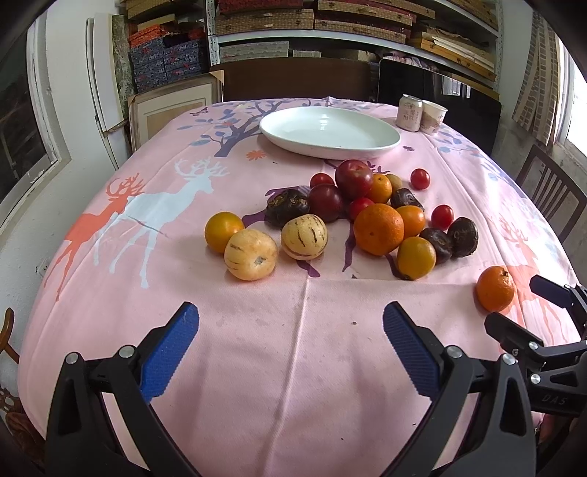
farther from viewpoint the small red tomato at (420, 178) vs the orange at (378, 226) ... The small red tomato
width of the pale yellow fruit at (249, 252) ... 4.1cm
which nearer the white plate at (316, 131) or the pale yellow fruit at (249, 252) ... The pale yellow fruit
